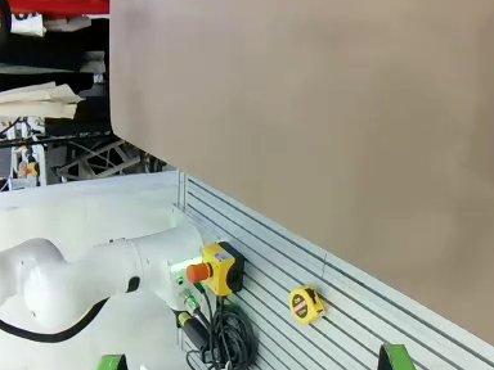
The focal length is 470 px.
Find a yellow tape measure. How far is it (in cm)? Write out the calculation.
Location: (306, 306)
Edges: (296, 288), (314, 320)
Size in pixels = √((314 - 296)² + (320 - 288)²) = 37 px
Physical size ≈ 6.0 cm
Distance from the camera = focal length · physical size / size in pixels = 470 · 6.0 / 37 = 76.2 cm
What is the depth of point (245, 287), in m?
0.93
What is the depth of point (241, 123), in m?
0.59
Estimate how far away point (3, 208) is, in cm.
177.6
